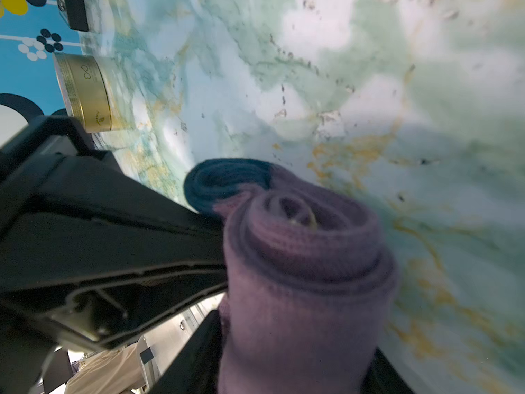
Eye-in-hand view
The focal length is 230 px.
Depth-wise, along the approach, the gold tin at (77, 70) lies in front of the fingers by 0.268 metres.
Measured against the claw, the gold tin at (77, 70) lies left.
